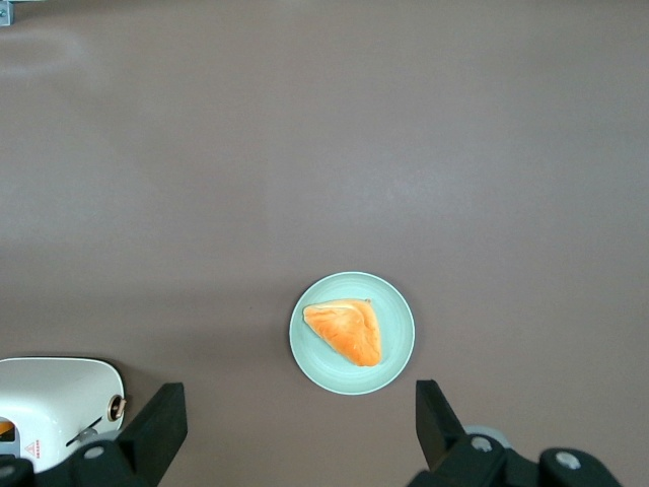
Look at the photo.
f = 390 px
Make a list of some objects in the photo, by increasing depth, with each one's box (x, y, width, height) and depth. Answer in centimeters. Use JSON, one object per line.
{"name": "golden pastry", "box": [303, 299, 78, 67], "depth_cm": 59.9}
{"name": "light green plate", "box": [289, 272, 126, 123], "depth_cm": 63.6}

